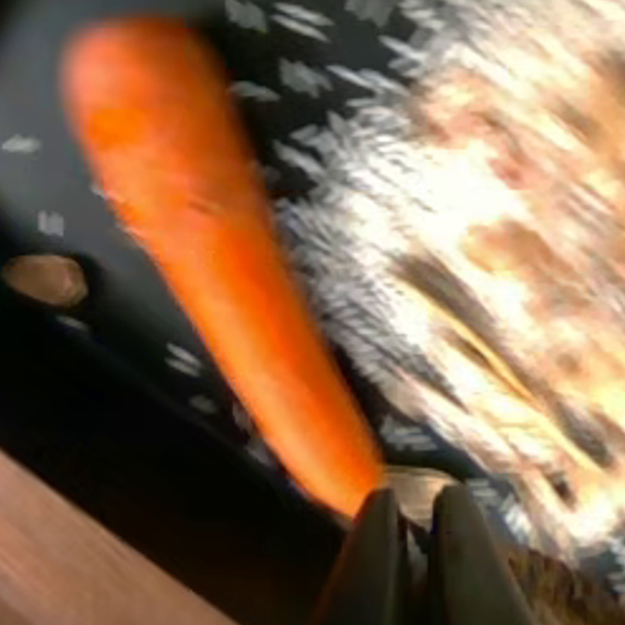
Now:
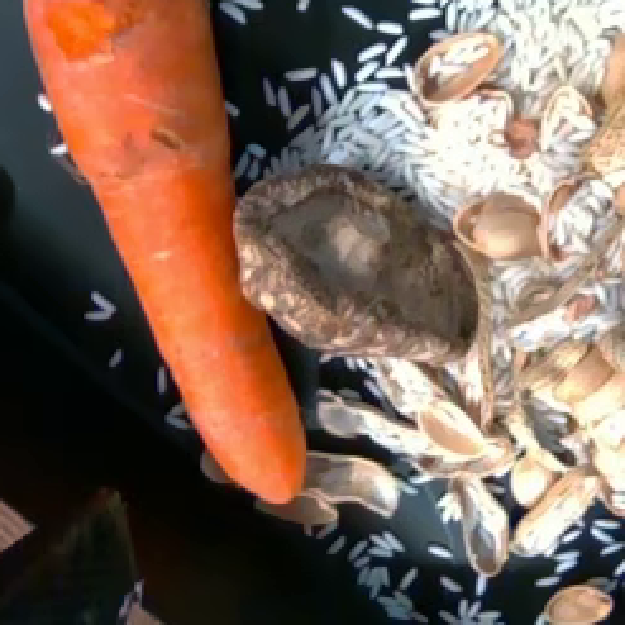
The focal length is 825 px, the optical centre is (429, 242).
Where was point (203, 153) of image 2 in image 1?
[238, 214]
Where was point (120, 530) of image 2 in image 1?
on the gripper
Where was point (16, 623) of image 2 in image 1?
on the gripper
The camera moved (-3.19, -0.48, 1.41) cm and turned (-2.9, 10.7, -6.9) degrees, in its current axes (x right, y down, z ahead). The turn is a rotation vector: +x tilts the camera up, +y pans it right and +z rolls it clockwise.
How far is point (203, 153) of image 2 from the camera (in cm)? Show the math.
Match in image 1: (238, 214)
Lens distortion: small
Corrected for the turn = (238, 214) rotated by (2.9, -10.7, 6.9) degrees = (73, 135)
Parallax in x = 73 − 203 = -130 px
Pixels from centre = 73 − 429 = -356 px
Depth = (focal length × move right − pixels from centre × move ahead) ÷ parallax = (825 × (-3.19) − (-356) × 1.41) ÷ (-130) = (-2631.75 − (-501.96)) ÷ (-130) = -2129.79 ÷ (-130) = 16.4 cm
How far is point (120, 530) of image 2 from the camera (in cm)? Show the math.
Match in image 1: it moves with the camera, so can't triangulate
Estimated depth ≈ 9.4 cm
